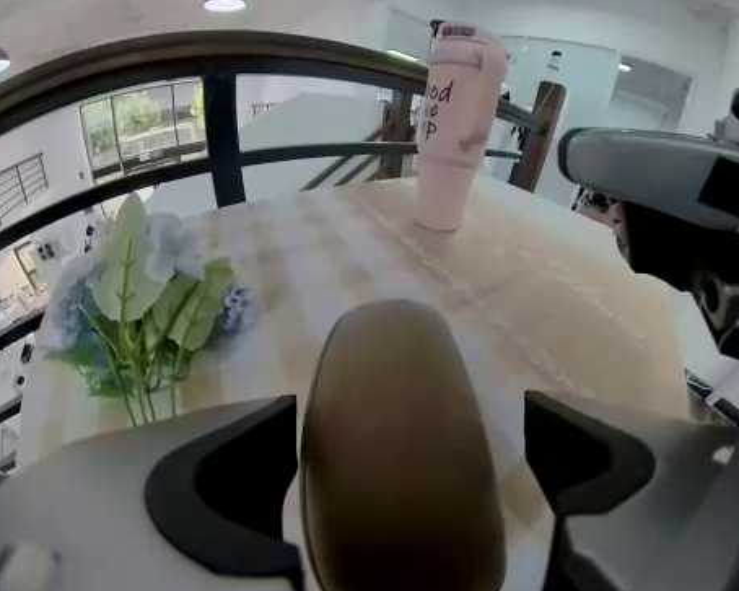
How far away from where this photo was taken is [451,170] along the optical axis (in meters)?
0.271

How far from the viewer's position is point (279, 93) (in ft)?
13.238

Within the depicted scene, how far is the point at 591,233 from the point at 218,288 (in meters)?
0.651

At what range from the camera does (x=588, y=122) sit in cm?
182.0

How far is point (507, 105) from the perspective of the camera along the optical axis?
73.4 cm

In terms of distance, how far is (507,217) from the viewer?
41.3cm

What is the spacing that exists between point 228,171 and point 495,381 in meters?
0.573

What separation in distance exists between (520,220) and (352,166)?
2.169 meters

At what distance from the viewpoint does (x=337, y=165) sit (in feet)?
6.780

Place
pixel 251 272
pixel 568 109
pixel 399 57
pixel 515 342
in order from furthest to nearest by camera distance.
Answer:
pixel 568 109 > pixel 399 57 > pixel 251 272 > pixel 515 342

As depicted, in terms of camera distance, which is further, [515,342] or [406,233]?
[406,233]

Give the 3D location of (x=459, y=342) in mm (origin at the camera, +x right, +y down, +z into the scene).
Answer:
(72, 39, 188)

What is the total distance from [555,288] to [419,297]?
7.00 inches

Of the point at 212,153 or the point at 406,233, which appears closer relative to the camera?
the point at 406,233

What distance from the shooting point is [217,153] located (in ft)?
1.360

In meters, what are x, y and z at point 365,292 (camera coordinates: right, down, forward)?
(-0.004, -0.003, 0.233)

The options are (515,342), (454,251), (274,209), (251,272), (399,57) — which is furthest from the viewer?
(399,57)

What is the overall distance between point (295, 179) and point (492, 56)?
212.8 cm

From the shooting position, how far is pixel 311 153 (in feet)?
1.746

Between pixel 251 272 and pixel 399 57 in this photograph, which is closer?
pixel 251 272

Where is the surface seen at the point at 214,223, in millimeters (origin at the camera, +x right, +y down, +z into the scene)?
(-229, -99, 332)

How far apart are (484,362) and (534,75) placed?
13.257 feet

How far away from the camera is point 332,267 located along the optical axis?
0.262 meters
